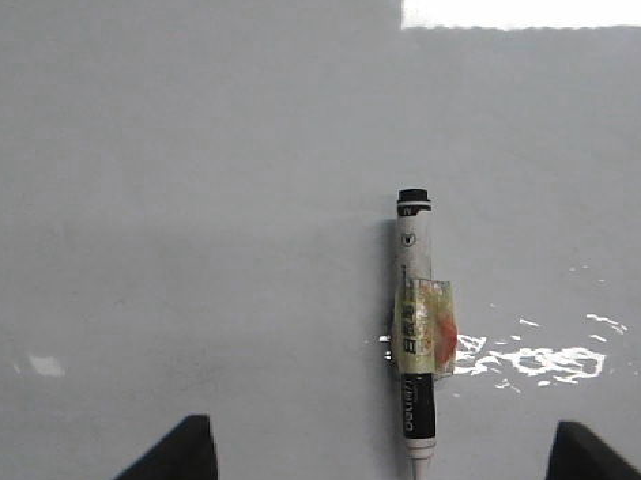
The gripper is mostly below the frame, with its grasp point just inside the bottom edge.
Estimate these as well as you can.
The lateral offset of the marker from the gripper fingertips is 1.5 cm right.
The forward distance from the fingertips along the tool axis to the marker is 18.1 cm.
